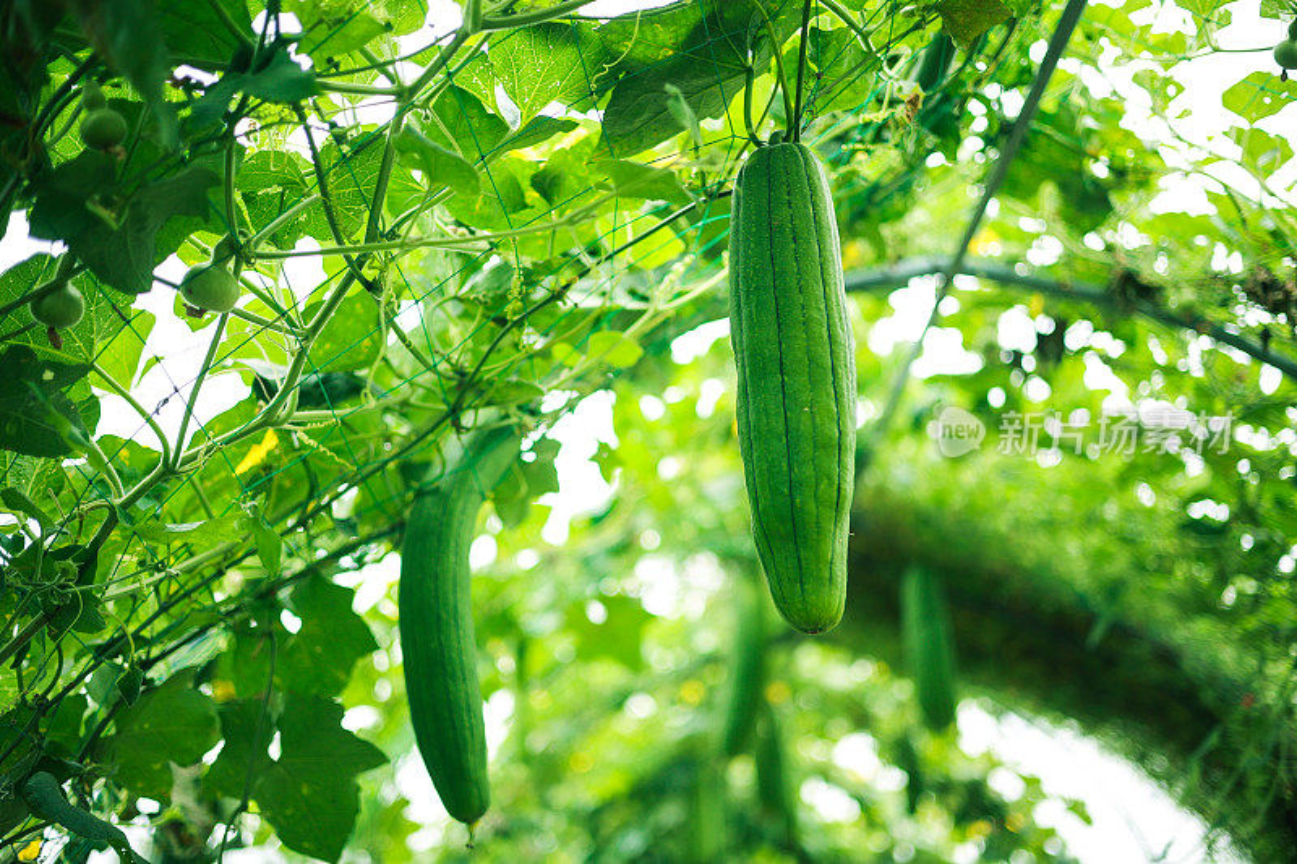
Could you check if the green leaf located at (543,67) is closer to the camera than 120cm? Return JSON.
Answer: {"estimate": true}
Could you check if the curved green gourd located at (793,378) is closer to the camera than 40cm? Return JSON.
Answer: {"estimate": false}
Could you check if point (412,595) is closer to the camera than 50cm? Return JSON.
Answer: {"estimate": false}
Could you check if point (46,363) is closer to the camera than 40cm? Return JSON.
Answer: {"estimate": false}
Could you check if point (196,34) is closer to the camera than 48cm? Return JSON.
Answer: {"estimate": false}
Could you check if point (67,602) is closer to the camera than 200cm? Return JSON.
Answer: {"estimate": true}
